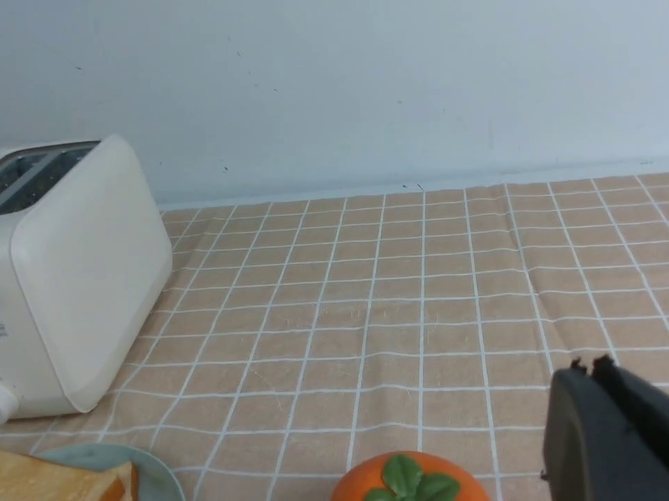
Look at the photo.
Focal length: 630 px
the surface at x=540, y=472 distance from lens (inches): 15
greater camera distance (the surface at x=99, y=185, the surface at x=270, y=197): surface at x=270, y=197
how much farther the surface at x=565, y=195 is than the surface at x=337, y=408 (inches): 9
Euclidean the surface at x=540, y=472–the surface at x=565, y=195 (inches): 15
the surface at x=654, y=243 camera range (inches): 23
viewer distance to the surface at x=506, y=388 (inches): 18
